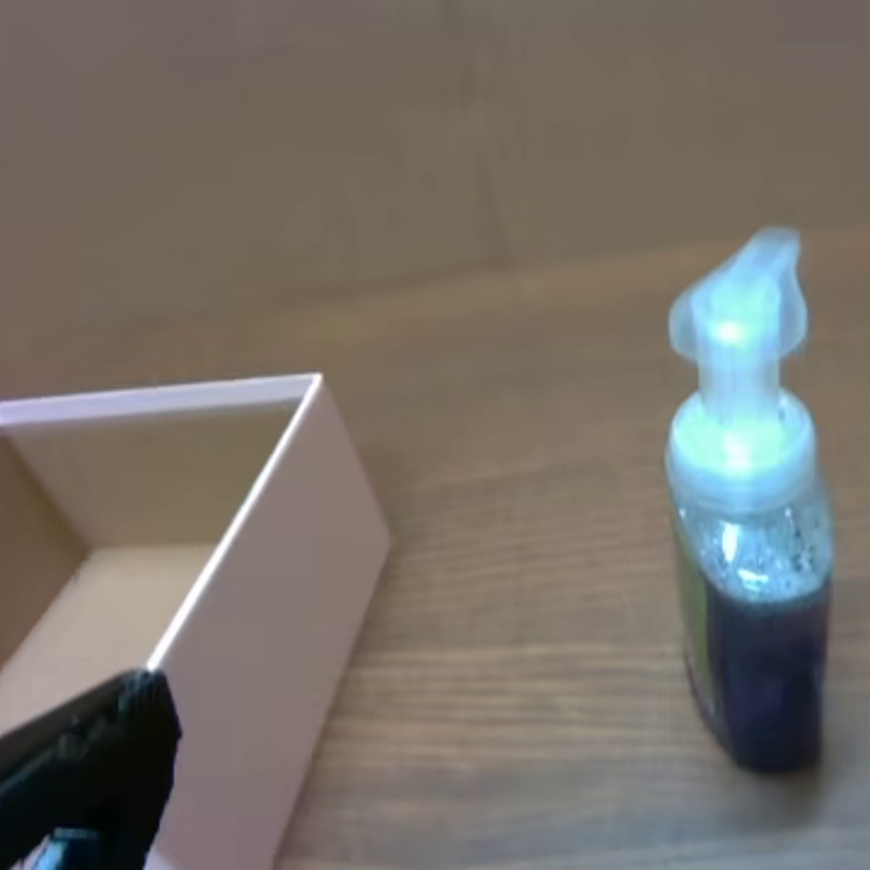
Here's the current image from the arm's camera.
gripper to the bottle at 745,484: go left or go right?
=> right
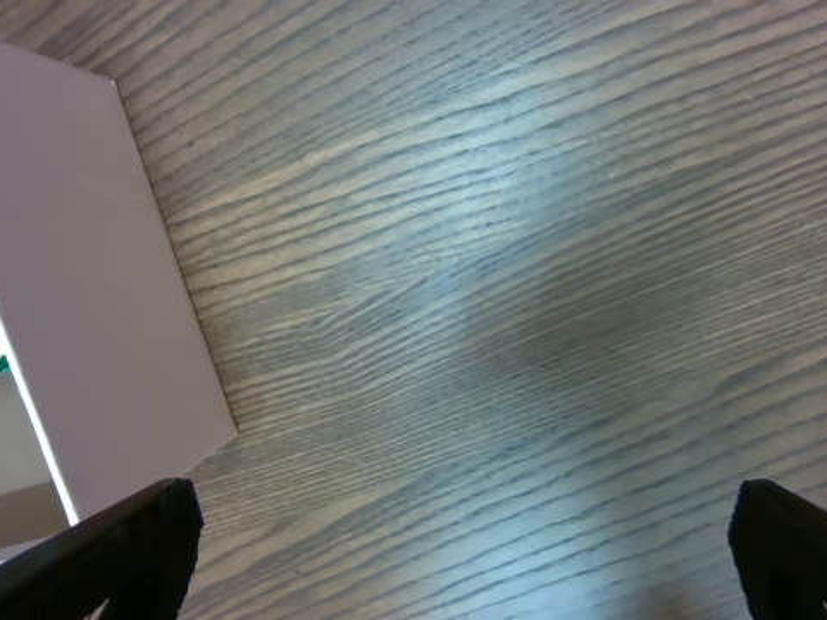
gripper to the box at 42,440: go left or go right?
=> left
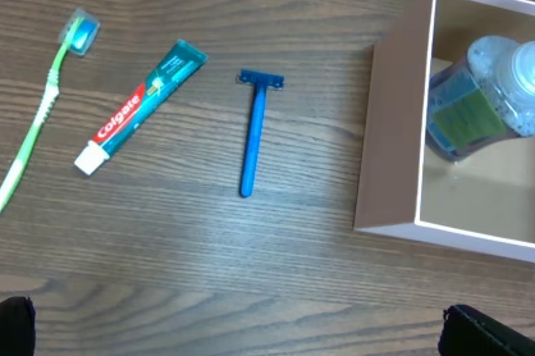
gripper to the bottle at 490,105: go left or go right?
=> right
